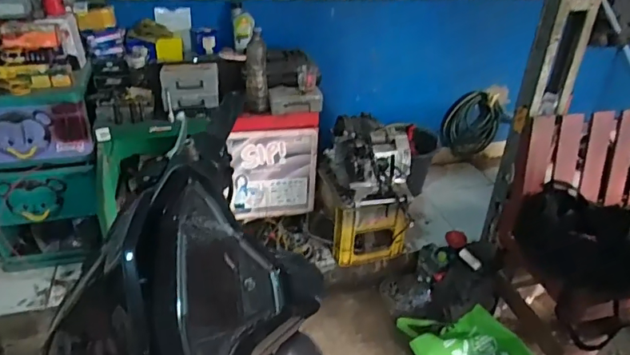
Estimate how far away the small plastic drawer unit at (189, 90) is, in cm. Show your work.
Edges: (161, 86), (218, 86)
Physical span: about 20.3 cm
Span in the image = 218 - 161 = 57 px
Focal length: about 480 px
Distance from the camera = focal length * physical span / span in the image = 480 * 20.3 / 57 = 170.9 cm
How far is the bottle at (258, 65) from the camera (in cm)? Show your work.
Edges: (254, 27), (258, 113)
Physical span: about 30.9 cm
Span in the image = sqrt((258 - 254)^2 + (113 - 27)^2) = 86 px
Distance from the camera = focal length * physical span / span in the image = 480 * 30.9 / 86 = 172.5 cm
